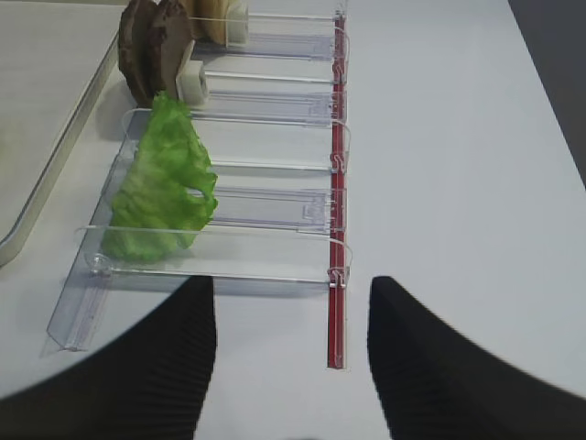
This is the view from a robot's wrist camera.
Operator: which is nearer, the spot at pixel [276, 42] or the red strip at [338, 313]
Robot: red strip at [338, 313]
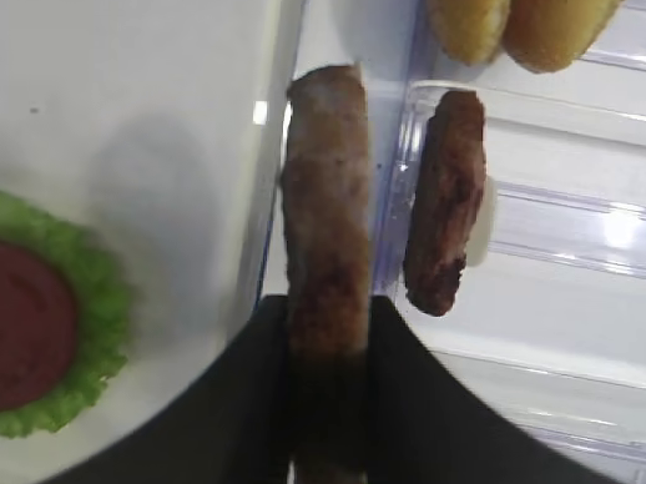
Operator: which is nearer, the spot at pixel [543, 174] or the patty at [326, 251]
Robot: patty at [326, 251]
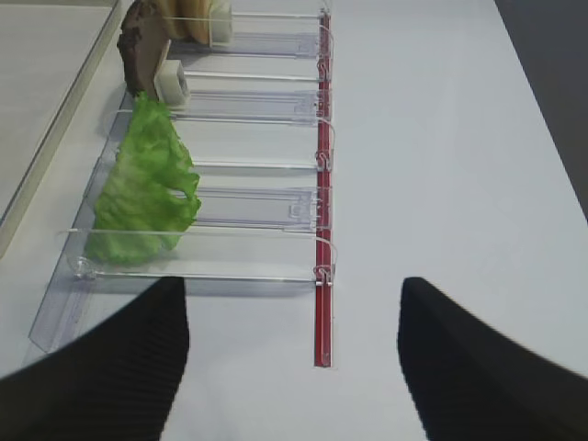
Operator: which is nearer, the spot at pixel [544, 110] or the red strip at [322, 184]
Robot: red strip at [322, 184]
